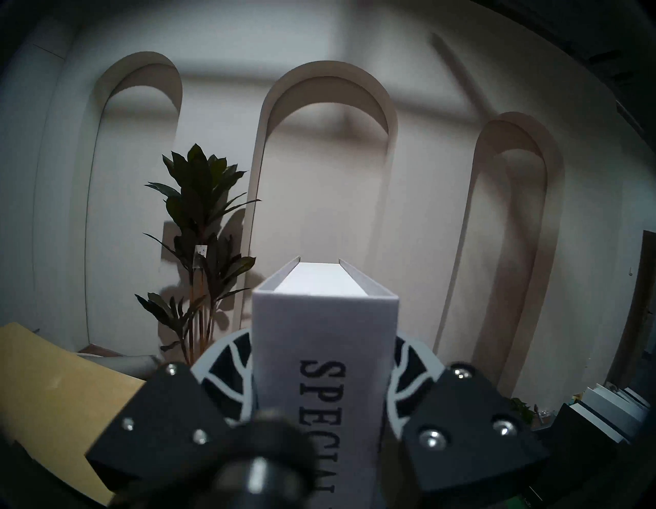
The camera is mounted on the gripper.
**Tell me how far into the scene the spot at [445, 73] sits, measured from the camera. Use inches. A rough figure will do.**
The spot at [445, 73] sits 53 in from the camera.

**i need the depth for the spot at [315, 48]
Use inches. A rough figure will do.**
The spot at [315, 48] lies at roughly 52 in from the camera.

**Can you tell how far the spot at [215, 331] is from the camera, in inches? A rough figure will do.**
The spot at [215, 331] sits 60 in from the camera.

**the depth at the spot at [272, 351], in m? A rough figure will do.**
The range from the camera to the spot at [272, 351] is 0.08 m.

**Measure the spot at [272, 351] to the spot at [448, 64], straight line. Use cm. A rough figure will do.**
Going straight from the spot at [272, 351] to the spot at [448, 64] covers 190 cm.

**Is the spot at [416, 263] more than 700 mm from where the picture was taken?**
yes

